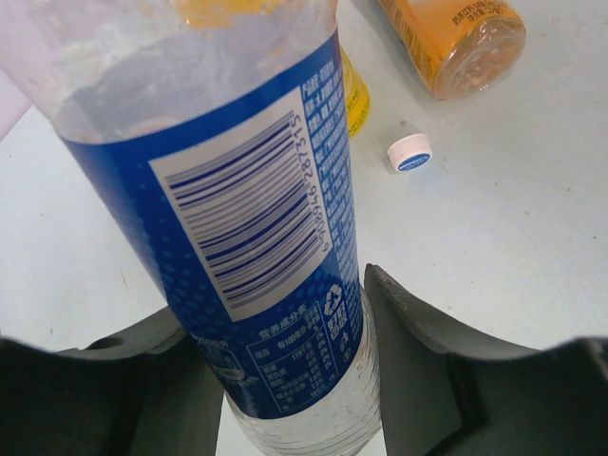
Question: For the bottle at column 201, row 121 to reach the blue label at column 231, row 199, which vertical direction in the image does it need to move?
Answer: Down

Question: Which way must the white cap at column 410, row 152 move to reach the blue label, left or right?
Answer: Left

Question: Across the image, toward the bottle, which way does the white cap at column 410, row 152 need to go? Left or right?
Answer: Left

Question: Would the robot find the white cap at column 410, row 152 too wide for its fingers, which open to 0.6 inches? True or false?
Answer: True

